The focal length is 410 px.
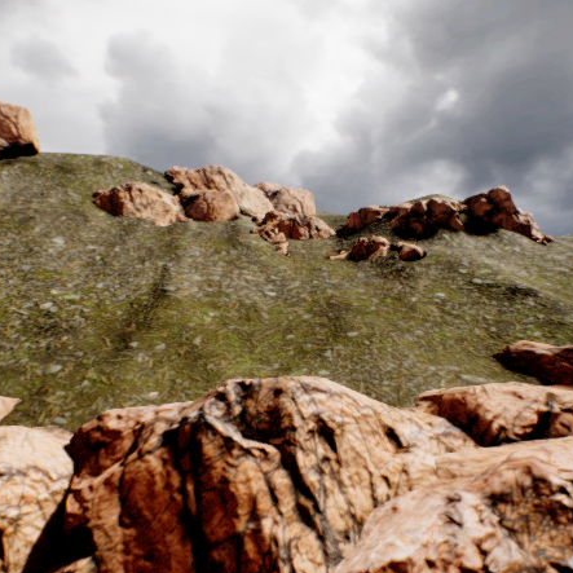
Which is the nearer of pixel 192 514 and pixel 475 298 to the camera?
pixel 192 514

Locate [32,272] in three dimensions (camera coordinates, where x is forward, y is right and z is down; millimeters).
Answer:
(54427, -31271, -1567)

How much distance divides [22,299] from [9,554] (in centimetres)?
3568

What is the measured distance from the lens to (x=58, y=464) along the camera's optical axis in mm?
22778

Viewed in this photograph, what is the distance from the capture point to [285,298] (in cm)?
5110

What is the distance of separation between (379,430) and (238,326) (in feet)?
76.3

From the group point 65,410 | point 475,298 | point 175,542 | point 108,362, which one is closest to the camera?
point 175,542

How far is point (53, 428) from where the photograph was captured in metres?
29.7

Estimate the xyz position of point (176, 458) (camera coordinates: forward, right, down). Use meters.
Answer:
(20.58, -5.38, 8.57)

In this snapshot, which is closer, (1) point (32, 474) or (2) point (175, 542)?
(2) point (175, 542)

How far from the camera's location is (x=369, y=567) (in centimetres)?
1456

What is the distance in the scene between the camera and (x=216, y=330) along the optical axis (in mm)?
42406

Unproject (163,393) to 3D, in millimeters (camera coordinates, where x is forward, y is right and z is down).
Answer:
(33399, -9652, 8628)

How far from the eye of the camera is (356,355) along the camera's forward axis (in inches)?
1438

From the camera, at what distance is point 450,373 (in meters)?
33.3

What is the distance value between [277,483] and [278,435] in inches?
92.9

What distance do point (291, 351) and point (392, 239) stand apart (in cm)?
3380

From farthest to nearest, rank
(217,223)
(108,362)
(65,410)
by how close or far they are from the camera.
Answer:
(217,223) → (108,362) → (65,410)

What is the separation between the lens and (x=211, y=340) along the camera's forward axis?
40621 millimetres

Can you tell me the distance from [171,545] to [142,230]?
57323 mm

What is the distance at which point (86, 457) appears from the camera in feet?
77.3

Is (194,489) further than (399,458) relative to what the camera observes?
No

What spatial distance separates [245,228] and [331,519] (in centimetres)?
5786
